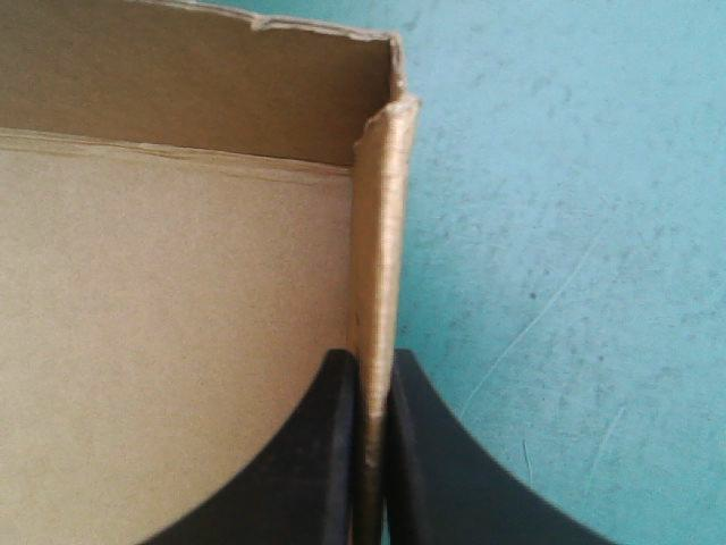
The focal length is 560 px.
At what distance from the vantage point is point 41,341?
0.180 m

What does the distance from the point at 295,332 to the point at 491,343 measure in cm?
6.4

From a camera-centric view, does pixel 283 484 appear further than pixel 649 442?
No

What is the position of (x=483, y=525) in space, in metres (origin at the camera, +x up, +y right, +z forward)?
(-0.031, 0.014, 0.063)

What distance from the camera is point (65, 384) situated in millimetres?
181

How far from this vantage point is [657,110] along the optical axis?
176 mm

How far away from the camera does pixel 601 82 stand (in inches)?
6.94

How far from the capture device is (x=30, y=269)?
0.178m

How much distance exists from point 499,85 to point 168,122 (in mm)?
101

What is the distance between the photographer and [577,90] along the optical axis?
17.7 centimetres

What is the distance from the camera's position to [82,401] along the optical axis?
0.593 ft

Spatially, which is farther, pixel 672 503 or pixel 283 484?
pixel 672 503

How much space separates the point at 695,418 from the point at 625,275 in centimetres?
5.1

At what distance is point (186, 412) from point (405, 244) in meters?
0.087

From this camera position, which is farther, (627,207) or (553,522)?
(627,207)

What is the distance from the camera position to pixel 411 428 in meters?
0.087

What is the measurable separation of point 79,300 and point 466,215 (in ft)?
0.413

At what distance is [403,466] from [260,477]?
0.78 inches

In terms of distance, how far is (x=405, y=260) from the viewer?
0.597 ft

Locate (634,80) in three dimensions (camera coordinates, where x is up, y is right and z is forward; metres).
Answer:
(0.052, 0.085, 0.176)

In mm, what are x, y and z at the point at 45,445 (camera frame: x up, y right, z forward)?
(-64, -101, 182)
